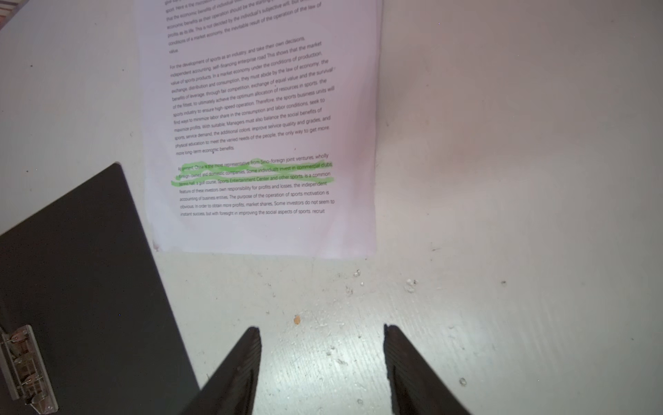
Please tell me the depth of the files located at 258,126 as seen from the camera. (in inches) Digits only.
7.5
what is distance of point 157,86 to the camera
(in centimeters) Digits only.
21.2
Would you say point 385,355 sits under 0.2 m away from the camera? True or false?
true
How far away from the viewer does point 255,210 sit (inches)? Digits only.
7.7
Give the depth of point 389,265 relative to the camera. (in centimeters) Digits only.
17.1
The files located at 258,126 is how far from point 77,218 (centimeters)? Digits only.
22.7
